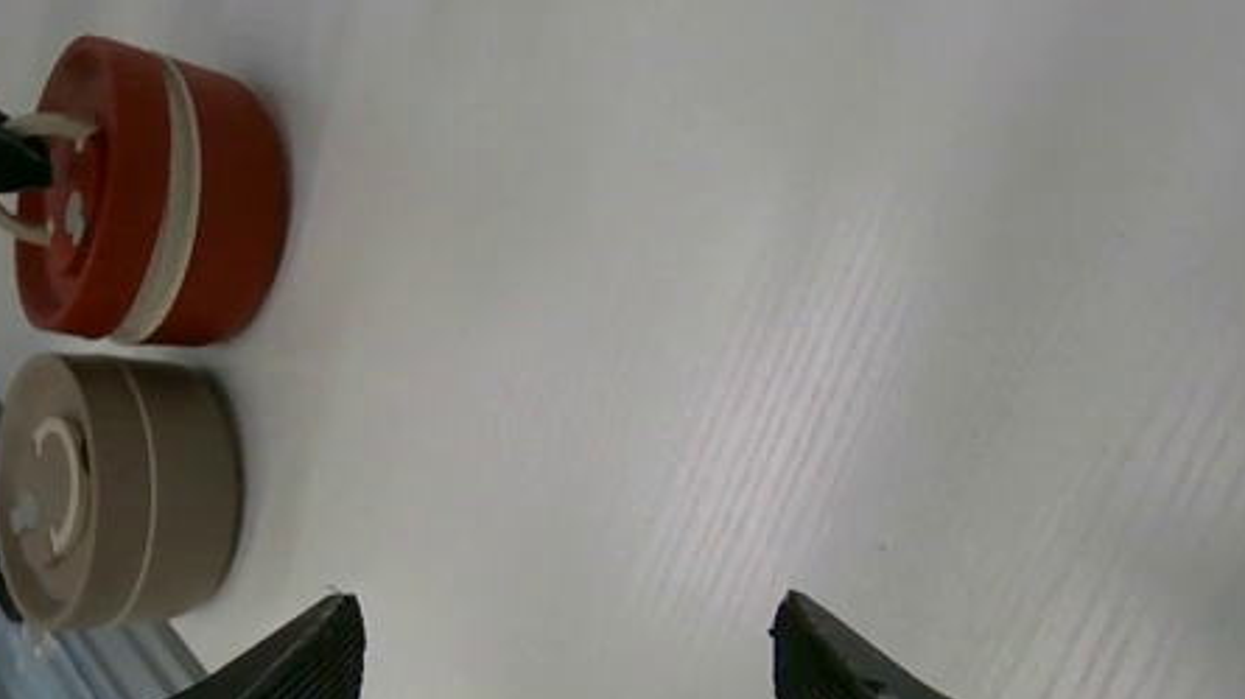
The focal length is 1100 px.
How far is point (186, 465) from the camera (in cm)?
43.5
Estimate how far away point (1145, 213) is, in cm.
21.3
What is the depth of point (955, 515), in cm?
24.1
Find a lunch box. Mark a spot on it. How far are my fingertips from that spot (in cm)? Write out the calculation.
Where the fingertips would meet: pixel (559, 619), depth ≈ 14.9 cm
Lunch box: pixel (116, 493), depth ≈ 41.9 cm
Ahead = object depth − fingertip depth = 41.9 − 14.9 = 27.0 cm
Right of the fingertips ≈ -17.7 cm
Down from the fingertips ≈ -1.1 cm
Straight-line distance = √(ahead² + right² + down²) = √(27.0² + (-17.7)² + (-1.1)²) = 32.3 cm
